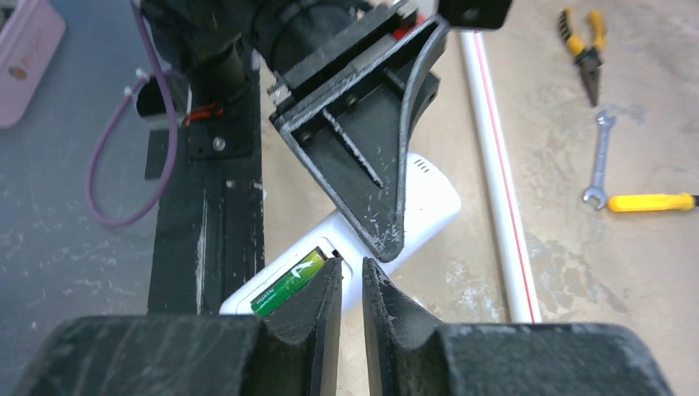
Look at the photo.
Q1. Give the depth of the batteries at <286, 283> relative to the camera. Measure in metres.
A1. Roughly 0.179 metres.

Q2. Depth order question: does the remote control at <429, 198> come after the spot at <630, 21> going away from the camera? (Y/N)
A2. N.

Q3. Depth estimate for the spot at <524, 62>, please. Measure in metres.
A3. Its depth is about 0.463 metres.

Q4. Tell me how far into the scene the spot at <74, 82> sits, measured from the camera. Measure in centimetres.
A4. I'd say 43.7 centimetres.

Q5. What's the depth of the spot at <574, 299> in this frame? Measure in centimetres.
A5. Depth: 33.9 centimetres.

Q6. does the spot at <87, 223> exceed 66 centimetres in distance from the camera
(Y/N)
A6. N.

